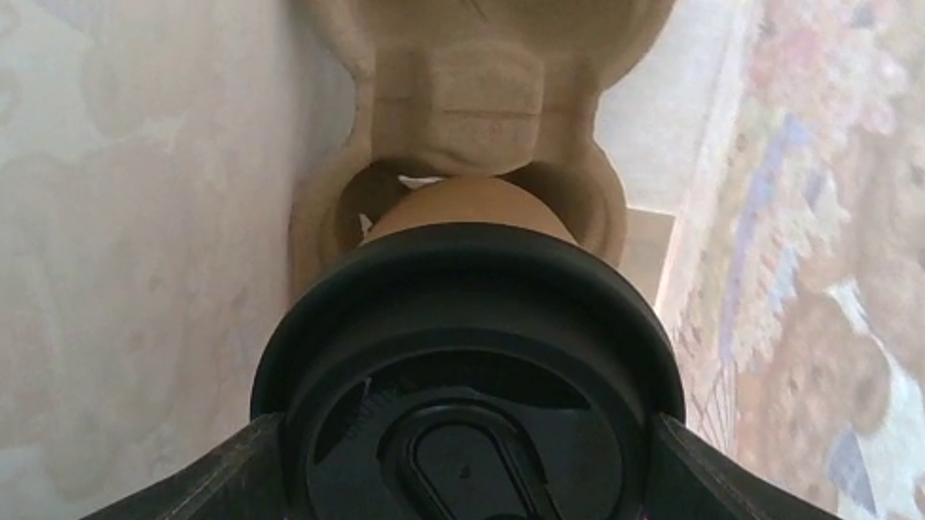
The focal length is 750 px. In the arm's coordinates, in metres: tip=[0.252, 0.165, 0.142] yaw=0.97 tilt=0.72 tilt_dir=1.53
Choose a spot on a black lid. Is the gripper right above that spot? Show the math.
Black lid: at (467, 382)
Spot straight below the gripper: (467, 430)
Gap right in the picture ~ -0.007 m
Gap up in the picture ~ 0.018 m
Picture right, in the arm's axes = (cos(yaw), sin(yaw)) = (cos(0.97), sin(0.97)) = (0.565, 0.825)
Picture up, in the arm's axes = (-sin(yaw), cos(yaw)) = (-0.825, 0.565)
Move = gap right * picture right + gap up * picture up = -0.007 * (0.565, 0.825) + 0.018 * (-0.825, 0.565) = (-0.019, 0.004) m
Goal = tip + move = (0.252, 0.165) + (-0.019, 0.004) = (0.233, 0.169) m
Length of the move = sqrt((-0.019)**2 + 0.004**2) = 0.019 m
Lined up (within 0.02 m)? 0.019 < 0.02, so yes
